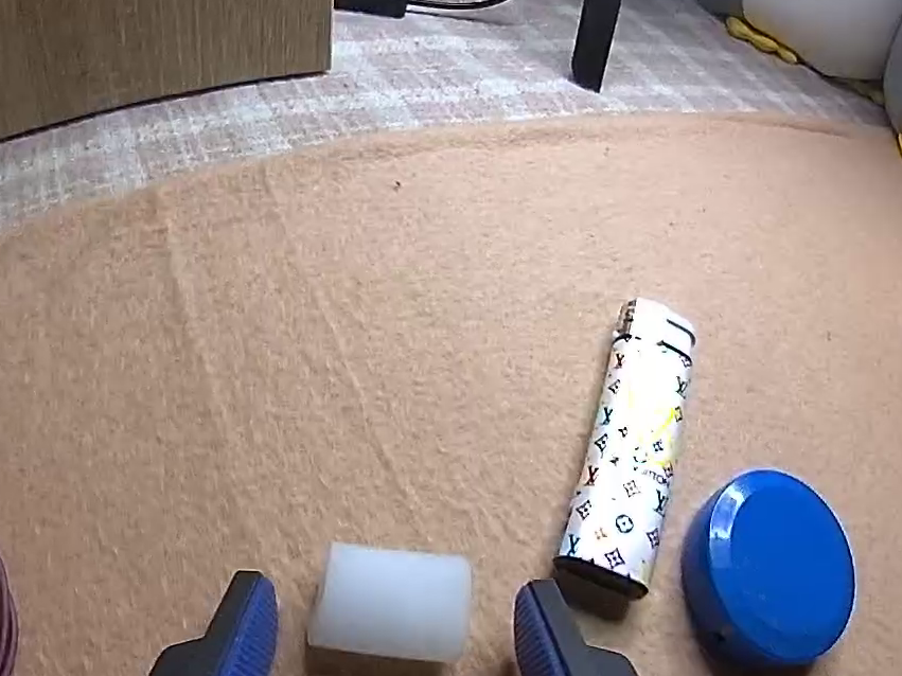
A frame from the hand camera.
Taking x to grow rightward, would the offset dx = x_centre - x_object for the patterned lighter seen at (635, 460) be positive or negative?
Options: negative | positive
Answer: negative
Does a rightward nudge carry the patterned lighter seen at (635, 460) away from the centre or toward the centre of the image?
Options: away from the centre | toward the centre
Answer: away from the centre
